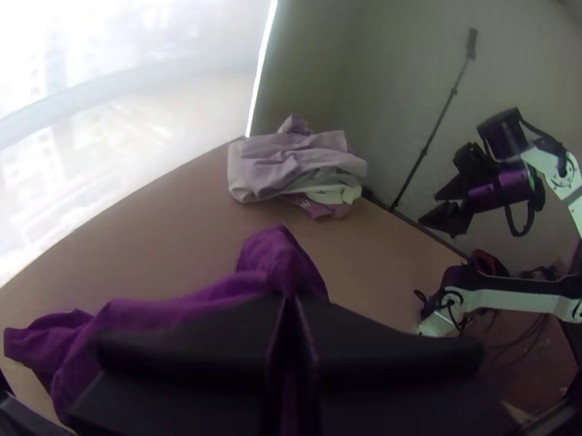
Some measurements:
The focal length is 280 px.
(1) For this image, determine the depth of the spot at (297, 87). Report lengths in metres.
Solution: Approximately 1.318 m.
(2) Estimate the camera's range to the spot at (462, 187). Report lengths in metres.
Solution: Roughly 0.356 m.
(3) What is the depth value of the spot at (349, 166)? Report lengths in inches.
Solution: The camera is 23.4 in from the spot at (349, 166).
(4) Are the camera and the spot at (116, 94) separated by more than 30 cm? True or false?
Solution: true
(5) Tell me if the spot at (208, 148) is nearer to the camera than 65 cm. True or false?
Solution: false
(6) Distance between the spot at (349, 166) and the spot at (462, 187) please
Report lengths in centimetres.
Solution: ~27.9 cm
